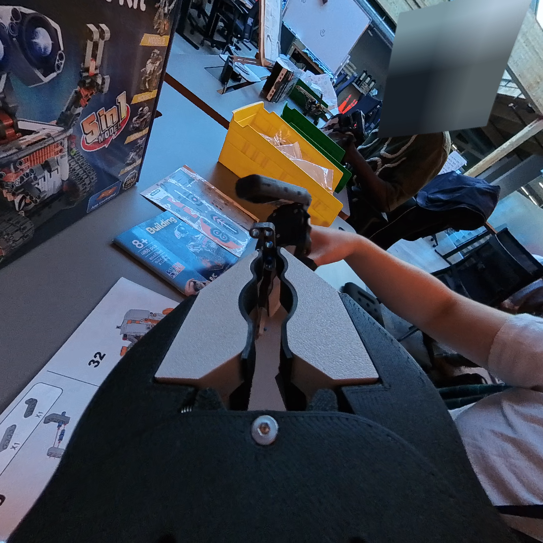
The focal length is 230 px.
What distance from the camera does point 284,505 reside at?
0.04m

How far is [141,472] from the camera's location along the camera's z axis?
44 mm

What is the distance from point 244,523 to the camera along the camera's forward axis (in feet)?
0.13

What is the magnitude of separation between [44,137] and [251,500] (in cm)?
23.1

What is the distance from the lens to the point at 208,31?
11.364 feet

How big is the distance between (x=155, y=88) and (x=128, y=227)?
155mm

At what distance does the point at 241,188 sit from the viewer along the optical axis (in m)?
0.28

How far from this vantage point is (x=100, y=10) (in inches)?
5.52

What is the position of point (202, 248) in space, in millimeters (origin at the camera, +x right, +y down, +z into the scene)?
(-100, -34, 330)

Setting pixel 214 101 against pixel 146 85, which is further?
pixel 214 101

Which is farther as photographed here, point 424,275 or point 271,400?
point 424,275

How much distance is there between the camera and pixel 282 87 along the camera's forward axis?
3.463 ft

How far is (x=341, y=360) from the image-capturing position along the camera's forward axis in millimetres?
69

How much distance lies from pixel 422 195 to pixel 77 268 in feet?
4.86

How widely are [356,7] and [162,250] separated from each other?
12.911ft

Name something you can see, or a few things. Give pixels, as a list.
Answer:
- clear-wrapped sticker sheet (200, 205)
- green bin (311, 132)

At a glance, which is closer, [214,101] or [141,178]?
[141,178]

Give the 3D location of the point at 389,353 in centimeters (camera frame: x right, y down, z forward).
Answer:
(3.7, 2.6, 7.1)
